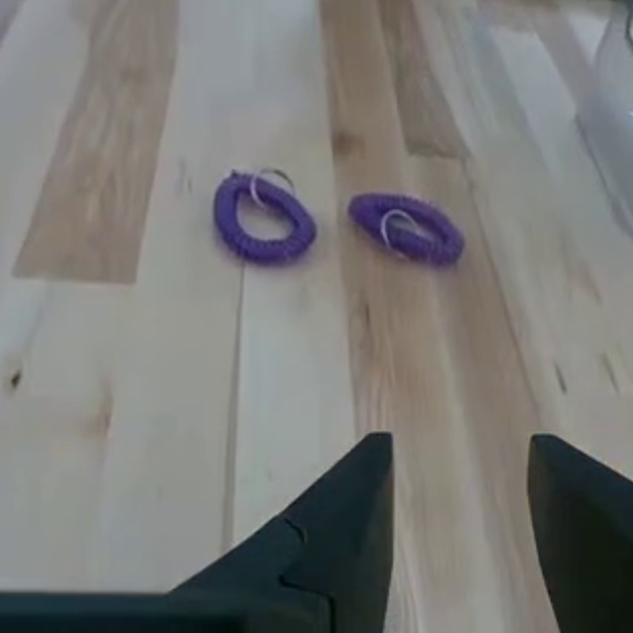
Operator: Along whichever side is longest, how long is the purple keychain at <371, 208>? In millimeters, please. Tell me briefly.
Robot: Taking its longest dimension, the purple keychain at <371, 208> measures about 59 mm.
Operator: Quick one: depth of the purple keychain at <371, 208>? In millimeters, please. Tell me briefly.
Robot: The distance between the lens and the purple keychain at <371, 208> is 325 mm.
